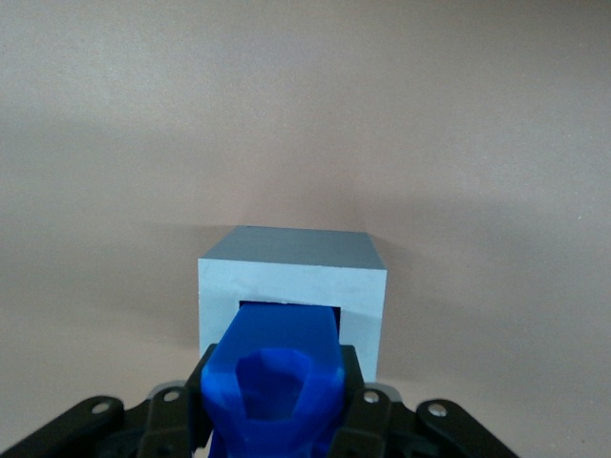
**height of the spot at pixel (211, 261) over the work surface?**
Around 80 mm.

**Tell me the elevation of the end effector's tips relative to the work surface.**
Around 103 mm.

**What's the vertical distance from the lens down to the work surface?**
Around 242 mm.

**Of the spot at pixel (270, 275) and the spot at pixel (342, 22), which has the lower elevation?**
The spot at pixel (342, 22).

